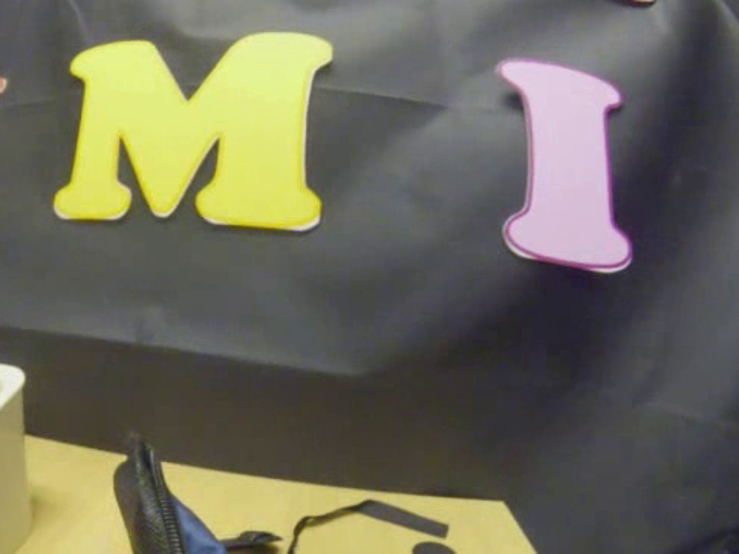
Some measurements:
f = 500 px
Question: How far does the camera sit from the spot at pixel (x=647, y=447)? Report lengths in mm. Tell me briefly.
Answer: The range from the camera to the spot at pixel (x=647, y=447) is 617 millimetres.

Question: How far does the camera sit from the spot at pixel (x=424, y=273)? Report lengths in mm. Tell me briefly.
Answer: The range from the camera to the spot at pixel (x=424, y=273) is 620 millimetres.

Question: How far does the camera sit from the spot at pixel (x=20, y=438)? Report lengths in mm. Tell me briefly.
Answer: The range from the camera to the spot at pixel (x=20, y=438) is 361 millimetres.

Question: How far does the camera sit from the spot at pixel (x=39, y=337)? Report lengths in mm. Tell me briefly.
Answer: The range from the camera to the spot at pixel (x=39, y=337) is 591 millimetres.

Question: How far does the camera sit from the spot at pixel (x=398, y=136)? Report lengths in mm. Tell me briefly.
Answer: The range from the camera to the spot at pixel (x=398, y=136) is 631 millimetres.

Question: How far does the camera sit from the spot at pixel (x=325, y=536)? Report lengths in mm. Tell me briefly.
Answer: The range from the camera to the spot at pixel (x=325, y=536) is 493 millimetres.

